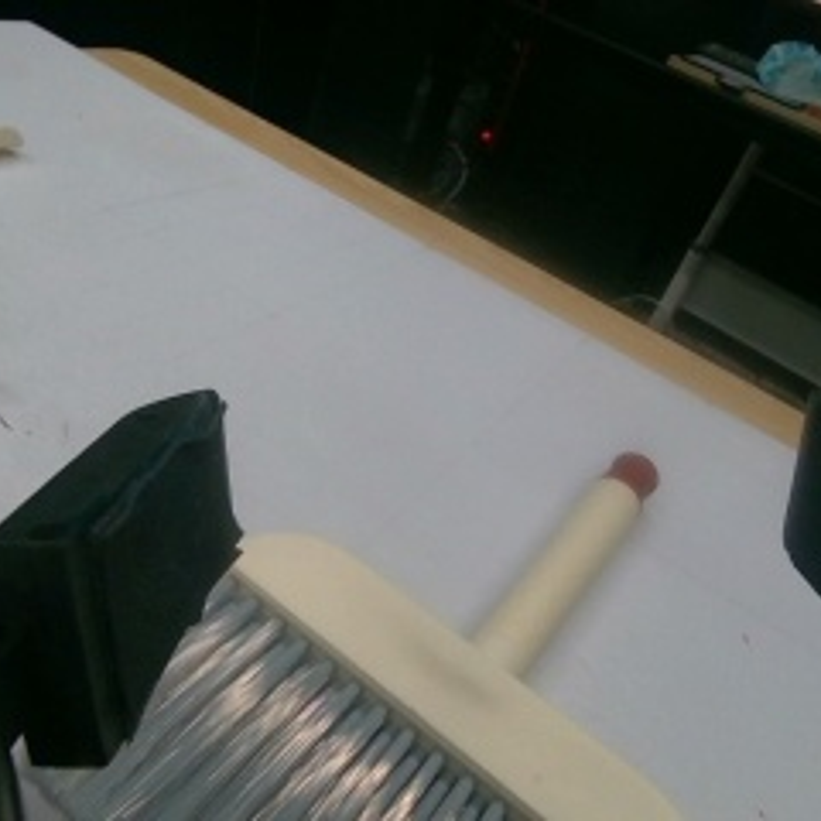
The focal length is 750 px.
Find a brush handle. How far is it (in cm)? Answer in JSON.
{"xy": [514, 634], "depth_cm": 24.8}
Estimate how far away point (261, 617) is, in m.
0.21
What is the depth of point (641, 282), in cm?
178.5
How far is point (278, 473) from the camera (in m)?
0.28
